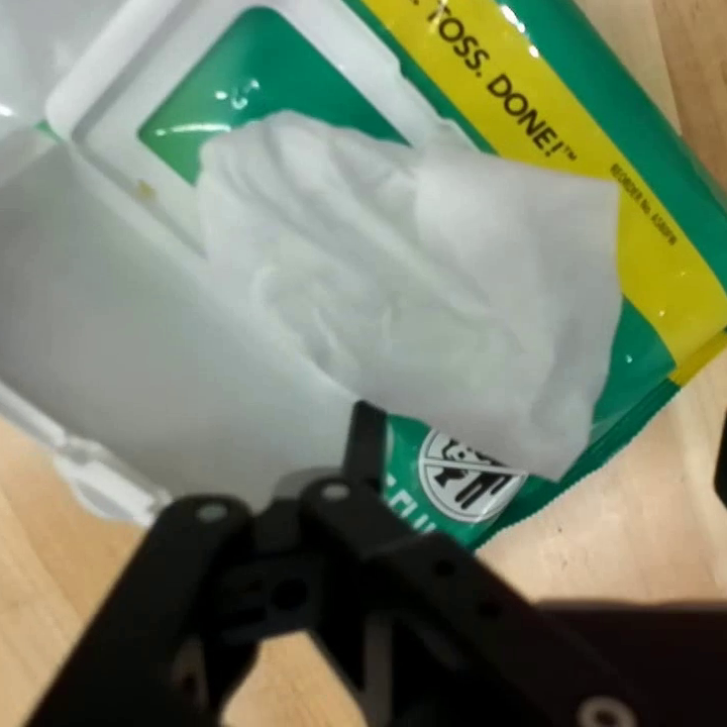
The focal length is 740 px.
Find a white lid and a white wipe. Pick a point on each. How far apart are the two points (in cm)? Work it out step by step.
White lid: pixel (131, 323), depth ≈ 15.4 cm
White wipe: pixel (404, 283), depth ≈ 14.5 cm
Gap in the image plane ≈ 5.7 cm
Depth gap = 15.4 - 14.5 = 0.9 cm
Straight-line distance = sqrt(gap in the image plane^2 + depth gap^2) = sqrt(5.7^2 + 0.9^2) = 5.8 cm
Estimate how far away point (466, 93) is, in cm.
17.1
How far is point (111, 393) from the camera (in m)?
0.138
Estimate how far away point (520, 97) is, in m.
0.173
